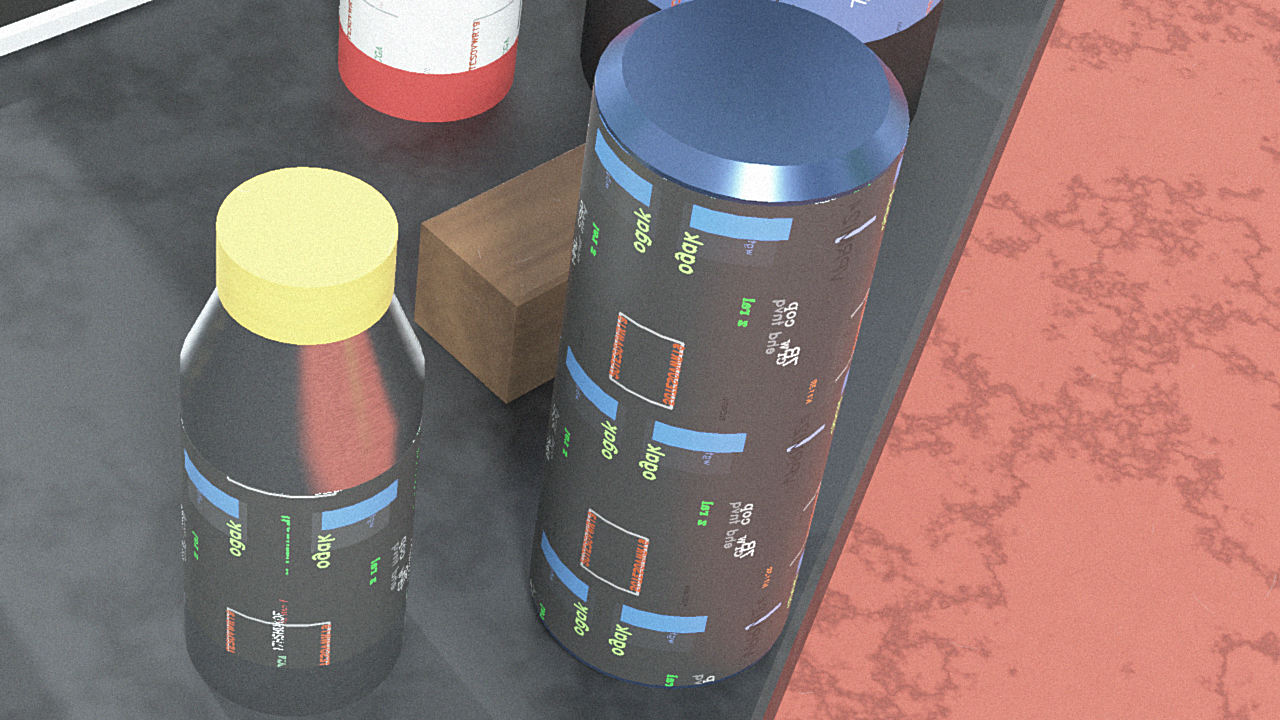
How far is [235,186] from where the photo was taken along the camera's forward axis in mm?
574

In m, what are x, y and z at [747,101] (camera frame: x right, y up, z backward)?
(0.018, 0.042, -0.402)

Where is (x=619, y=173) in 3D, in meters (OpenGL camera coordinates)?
(-0.003, 0.030, -0.401)

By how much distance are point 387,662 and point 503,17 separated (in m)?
0.18

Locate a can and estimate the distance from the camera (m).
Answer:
[708, 331], 0.411 m

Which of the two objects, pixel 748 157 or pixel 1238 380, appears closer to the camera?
pixel 748 157

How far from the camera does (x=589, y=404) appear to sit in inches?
17.24

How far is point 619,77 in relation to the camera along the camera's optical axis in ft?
1.32

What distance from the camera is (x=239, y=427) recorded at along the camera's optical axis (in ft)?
1.37

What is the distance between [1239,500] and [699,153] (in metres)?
1.30

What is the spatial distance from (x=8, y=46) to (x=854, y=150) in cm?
27.7

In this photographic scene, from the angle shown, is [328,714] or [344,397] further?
[328,714]

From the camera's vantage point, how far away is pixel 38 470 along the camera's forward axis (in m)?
0.51

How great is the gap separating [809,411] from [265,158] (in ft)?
0.65

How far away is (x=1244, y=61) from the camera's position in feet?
6.51

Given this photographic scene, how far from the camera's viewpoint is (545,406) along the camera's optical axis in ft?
1.75

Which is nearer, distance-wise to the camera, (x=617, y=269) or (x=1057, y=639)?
(x=617, y=269)

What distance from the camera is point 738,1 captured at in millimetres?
422
